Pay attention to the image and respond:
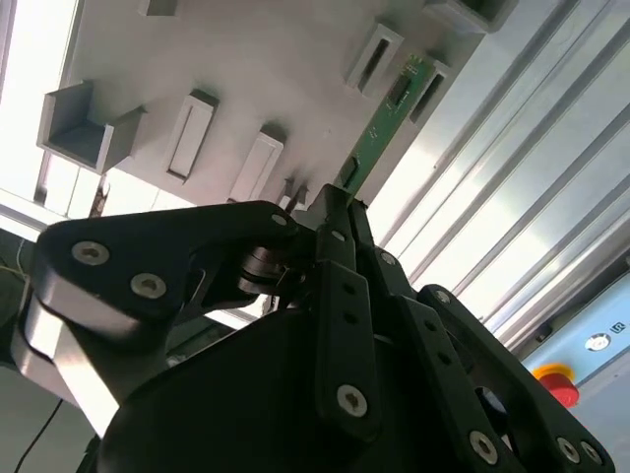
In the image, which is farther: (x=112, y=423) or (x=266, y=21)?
(x=266, y=21)

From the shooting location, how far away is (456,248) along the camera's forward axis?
29.8 centimetres

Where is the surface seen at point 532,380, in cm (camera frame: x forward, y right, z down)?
(9.9, 5.6, 3.8)

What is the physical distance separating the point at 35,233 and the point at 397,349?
0.32 meters

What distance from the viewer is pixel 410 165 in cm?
26.5

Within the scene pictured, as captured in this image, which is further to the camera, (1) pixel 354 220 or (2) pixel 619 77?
(2) pixel 619 77

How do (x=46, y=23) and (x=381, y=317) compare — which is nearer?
(x=381, y=317)

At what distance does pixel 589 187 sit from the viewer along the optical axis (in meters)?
0.27

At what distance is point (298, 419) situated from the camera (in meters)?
0.07

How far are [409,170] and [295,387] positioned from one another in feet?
0.72

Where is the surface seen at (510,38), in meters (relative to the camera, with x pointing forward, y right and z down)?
(0.225, 0.115, -0.114)

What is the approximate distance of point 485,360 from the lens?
0.345ft

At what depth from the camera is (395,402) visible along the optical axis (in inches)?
3.09

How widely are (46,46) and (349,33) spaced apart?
184 mm

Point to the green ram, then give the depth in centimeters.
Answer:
(379, 129), 16.7 centimeters

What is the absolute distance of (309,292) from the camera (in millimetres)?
98

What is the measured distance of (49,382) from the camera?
0.08 m

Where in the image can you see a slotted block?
(430, 83)

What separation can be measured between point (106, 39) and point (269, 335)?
0.23 metres
